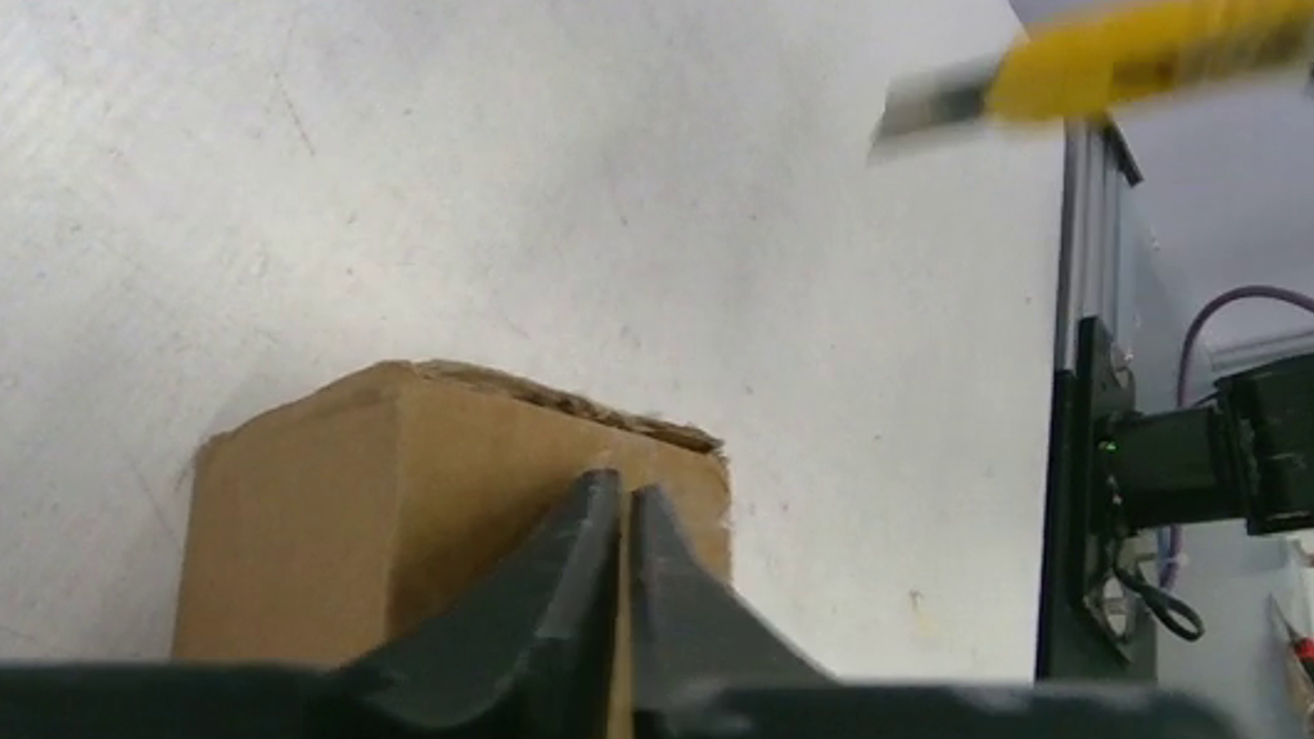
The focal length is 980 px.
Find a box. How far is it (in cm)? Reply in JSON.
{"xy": [373, 497], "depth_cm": 12.6}
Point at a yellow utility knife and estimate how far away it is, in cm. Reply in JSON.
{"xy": [1265, 18], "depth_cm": 13.1}
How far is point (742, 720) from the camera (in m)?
0.03
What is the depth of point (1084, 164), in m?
0.67
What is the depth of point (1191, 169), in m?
0.72
